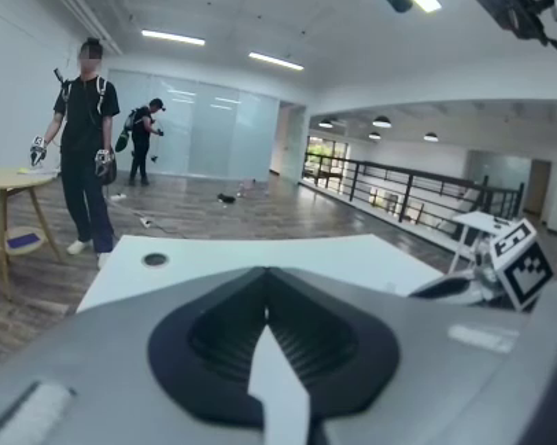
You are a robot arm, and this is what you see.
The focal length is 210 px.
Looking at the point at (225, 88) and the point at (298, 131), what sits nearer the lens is the point at (225, 88).
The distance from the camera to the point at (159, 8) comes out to 2.1 meters.
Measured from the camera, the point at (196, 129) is 4.0 meters away.
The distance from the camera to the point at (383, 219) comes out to 3.4 meters.
